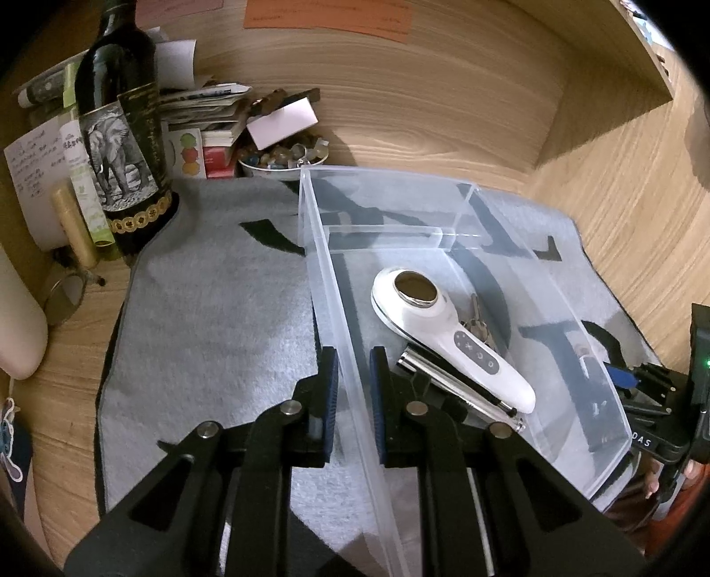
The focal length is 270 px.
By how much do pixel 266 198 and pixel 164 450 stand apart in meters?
0.240

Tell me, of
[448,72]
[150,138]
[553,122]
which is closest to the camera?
[150,138]

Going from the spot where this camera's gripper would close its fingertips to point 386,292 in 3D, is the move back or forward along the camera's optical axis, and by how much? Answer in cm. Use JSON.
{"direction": "forward", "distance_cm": 4.5}

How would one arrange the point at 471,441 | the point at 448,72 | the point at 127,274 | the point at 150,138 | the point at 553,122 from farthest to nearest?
the point at 553,122
the point at 448,72
the point at 127,274
the point at 150,138
the point at 471,441

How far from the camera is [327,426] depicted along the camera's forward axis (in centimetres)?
7.4

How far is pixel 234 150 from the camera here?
0.247 meters

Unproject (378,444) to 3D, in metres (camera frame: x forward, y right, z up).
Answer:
(0.072, 0.007, -0.047)

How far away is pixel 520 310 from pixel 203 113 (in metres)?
0.321

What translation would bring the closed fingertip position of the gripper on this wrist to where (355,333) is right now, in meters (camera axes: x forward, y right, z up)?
(0.061, 0.000, 0.002)

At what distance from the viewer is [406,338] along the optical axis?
19.3cm

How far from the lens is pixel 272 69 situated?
0.247 metres

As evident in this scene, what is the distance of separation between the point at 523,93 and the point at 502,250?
1.160ft

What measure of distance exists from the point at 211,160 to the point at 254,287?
0.145m

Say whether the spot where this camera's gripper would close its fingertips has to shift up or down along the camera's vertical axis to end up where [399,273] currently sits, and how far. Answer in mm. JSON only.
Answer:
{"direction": "up", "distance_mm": 44}

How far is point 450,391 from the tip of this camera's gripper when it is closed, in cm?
7.4

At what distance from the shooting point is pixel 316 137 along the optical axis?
305 mm

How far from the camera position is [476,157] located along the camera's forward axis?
40.1 cm

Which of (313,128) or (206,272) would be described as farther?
(313,128)

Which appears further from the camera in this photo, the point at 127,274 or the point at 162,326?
the point at 127,274

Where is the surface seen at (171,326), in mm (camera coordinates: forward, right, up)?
(167, -137, -29)

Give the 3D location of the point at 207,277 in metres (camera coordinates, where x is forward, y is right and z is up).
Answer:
(0.199, -0.121, 0.008)

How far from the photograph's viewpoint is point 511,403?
0.154 metres

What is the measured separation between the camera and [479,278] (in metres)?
0.235

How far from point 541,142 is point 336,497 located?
1.980ft

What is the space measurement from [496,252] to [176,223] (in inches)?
10.97

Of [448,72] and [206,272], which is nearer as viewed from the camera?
[206,272]

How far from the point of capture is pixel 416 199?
22.9 centimetres
